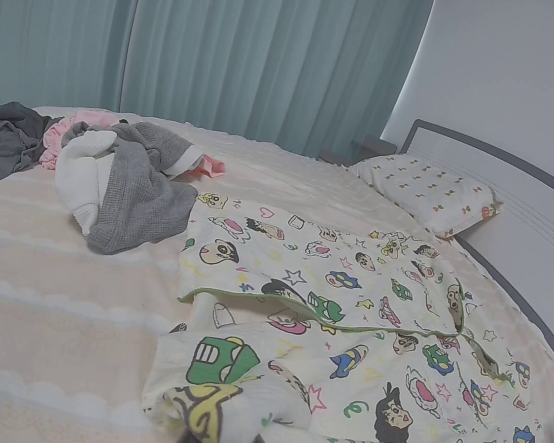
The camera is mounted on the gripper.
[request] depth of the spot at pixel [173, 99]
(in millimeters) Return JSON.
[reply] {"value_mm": 1364}
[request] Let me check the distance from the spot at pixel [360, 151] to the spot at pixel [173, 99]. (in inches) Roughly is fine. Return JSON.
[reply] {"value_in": 47}
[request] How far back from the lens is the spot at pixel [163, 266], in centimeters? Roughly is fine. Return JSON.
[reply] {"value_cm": 24}
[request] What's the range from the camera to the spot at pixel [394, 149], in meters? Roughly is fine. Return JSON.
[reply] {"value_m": 1.52}
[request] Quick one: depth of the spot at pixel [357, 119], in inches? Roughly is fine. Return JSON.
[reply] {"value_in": 70}
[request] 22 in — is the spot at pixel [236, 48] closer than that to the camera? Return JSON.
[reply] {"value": false}
